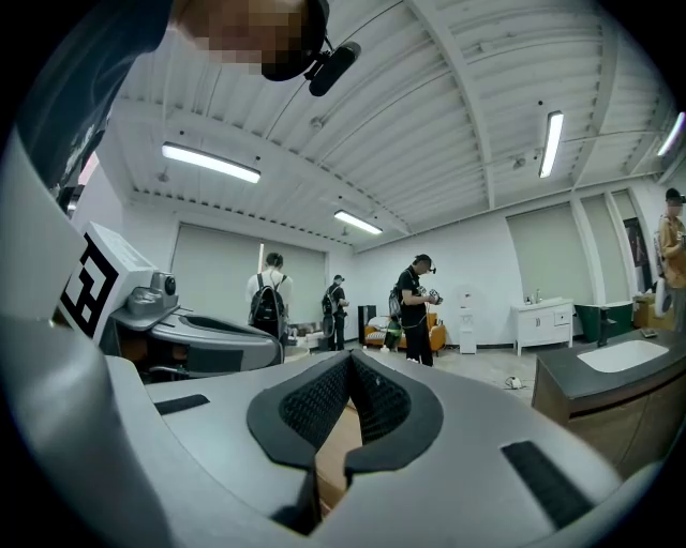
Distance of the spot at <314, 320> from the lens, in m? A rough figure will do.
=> Approximately 3.99 meters.
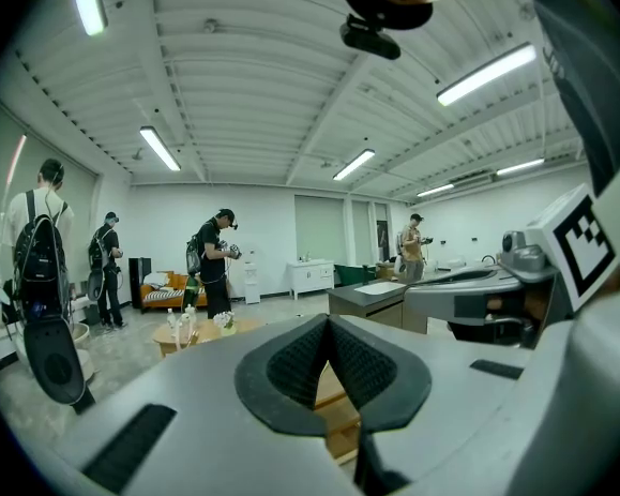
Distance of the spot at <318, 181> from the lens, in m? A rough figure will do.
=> Approximately 4.03 meters.
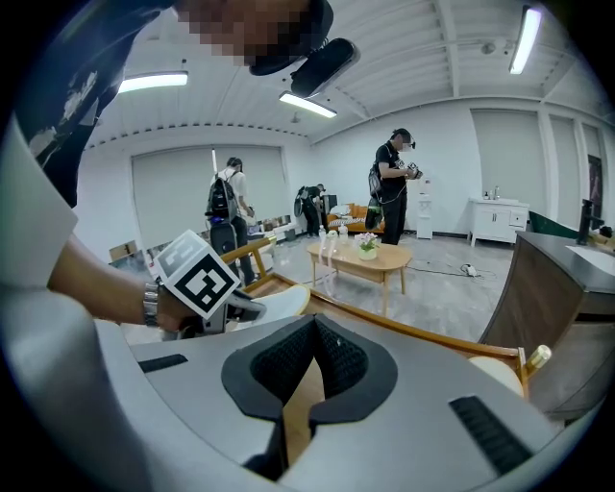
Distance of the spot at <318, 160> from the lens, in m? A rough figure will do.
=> Approximately 3.88 meters.
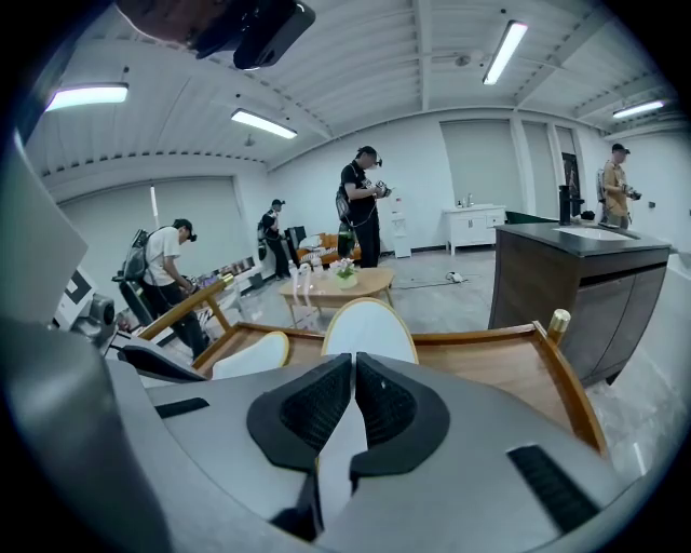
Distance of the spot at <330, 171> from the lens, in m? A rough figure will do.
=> Approximately 3.11 meters.
